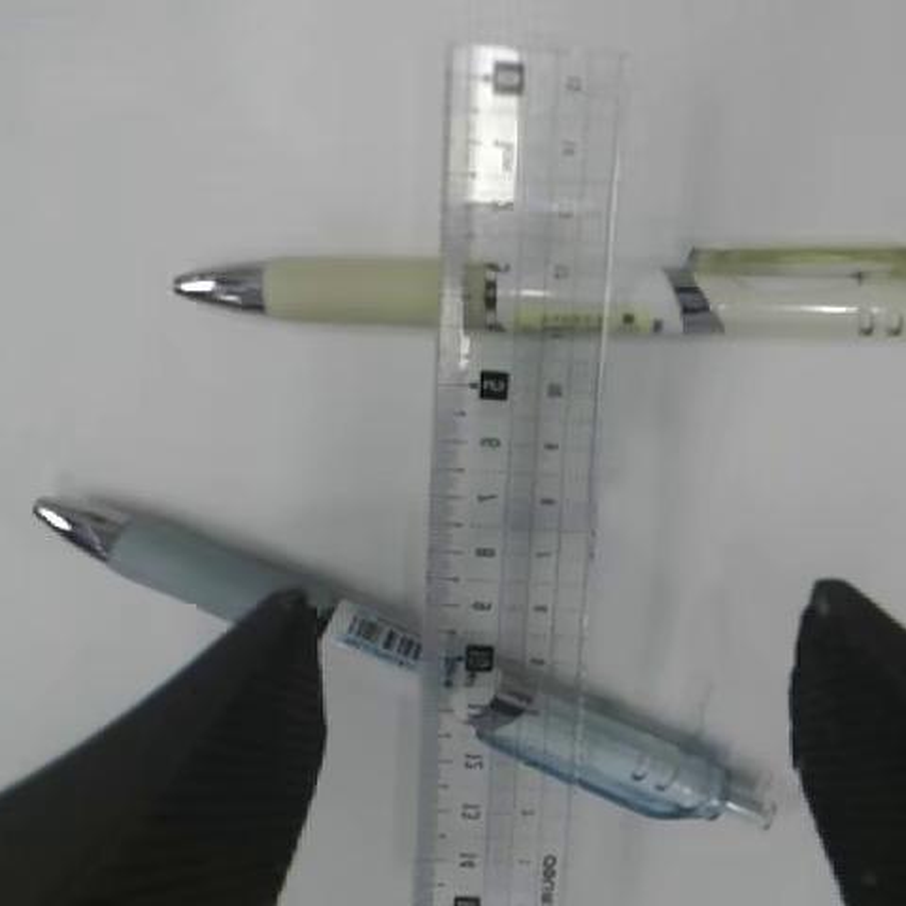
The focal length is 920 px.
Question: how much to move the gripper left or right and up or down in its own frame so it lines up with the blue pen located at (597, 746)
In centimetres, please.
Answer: To center the blue pen located at (597, 746) on the tool axis, the gripper moves 0.9 centimetres to the right and 5.7 centimetres down.

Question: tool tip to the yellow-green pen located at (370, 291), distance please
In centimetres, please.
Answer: The Euclidean distance from the gripper fingertips to the yellow-green pen located at (370, 291) is 7.0 centimetres.

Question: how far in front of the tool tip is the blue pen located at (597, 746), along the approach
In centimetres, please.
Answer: The along-axis distance from the fingertips to the blue pen located at (597, 746) works out to 3.5 centimetres.

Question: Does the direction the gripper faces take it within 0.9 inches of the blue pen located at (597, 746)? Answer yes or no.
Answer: no

